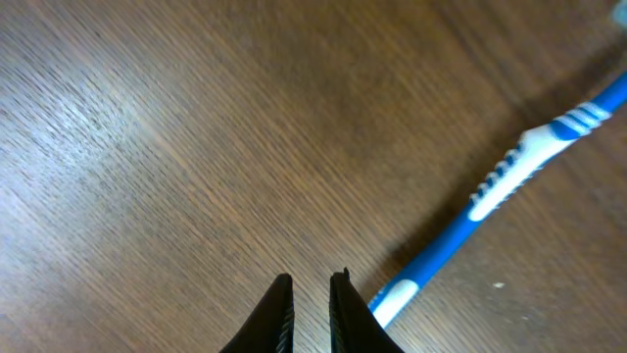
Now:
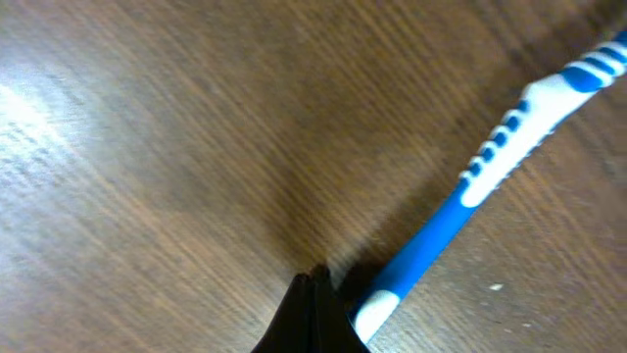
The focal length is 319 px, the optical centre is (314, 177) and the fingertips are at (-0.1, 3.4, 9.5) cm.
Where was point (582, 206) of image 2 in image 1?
[571, 225]
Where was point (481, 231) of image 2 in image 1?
[487, 239]
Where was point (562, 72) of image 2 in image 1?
[550, 123]
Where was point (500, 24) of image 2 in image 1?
[504, 84]
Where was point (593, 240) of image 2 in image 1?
[581, 253]
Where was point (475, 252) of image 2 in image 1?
[482, 256]
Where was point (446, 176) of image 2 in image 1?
[460, 196]
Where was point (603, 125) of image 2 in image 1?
[590, 164]
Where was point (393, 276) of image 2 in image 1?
[414, 269]
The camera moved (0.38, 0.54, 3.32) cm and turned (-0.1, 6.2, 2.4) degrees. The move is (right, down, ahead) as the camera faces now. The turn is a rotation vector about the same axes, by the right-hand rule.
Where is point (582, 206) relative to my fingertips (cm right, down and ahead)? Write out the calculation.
Same point in image 1: (571, 225)
Lens distortion: small
With the camera's turn undone = (571, 225) rotated by (0.1, -6.2, -2.4) degrees = (520, 212)
Parallax in x = 520 - 582 = -62 px
Pixels from centre = 520 - 314 = 206 px
Depth = (focal length × move right - pixels from centre × move ahead) / parallax = (319 × 0.38 - 206 × 3.32) / (-62) = (121.22 - 683.92) / (-62) = -562.7 / (-62) = 9.1 cm
Right of the camera = (x - centre x) × depth / focal length = (582 - 314) × 9.1 / 319 = 7.6 cm
Down from the camera = (y - centre y) × depth / focal length = (206 - 177) × 9.1 / 319 = 0.8 cm
Offset = (right, down, depth) - fingertips = (7.6, 0.8, 9.1) - (-0.1, 3.4, 9.5) = (7.7, -2.6, -0.4) cm
Between the fingers? no
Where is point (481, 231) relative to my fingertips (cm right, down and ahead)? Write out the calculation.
Same point in image 1: (487, 239)
Lens distortion: small
With the camera's turn undone = (487, 239) rotated by (0.1, -6.2, -2.4) degrees = (447, 229)
Parallax in x = 447 - 481 = -34 px
Pixels from centre = 447 - 314 = 133 px
Depth = (focal length × move right - pixels from centre × move ahead) / parallax = (319 × 0.38 - 133 × 3.32) / (-34) = (121.22 - 441.56) / (-34) = -320.34 / (-34) = 9.4 cm
Right of the camera = (x - centre x) × depth / focal length = (481 - 314) × 9.4 / 319 = 4.9 cm
Down from the camera = (y - centre y) × depth / focal length = (231 - 177) × 9.4 / 319 = 1.6 cm
Offset = (right, down, depth) - fingertips = (4.9, 1.6, 9.4) - (-0.1, 3.4, 9.5) = (5.0, -1.8, -0.1) cm
Between the fingers? no
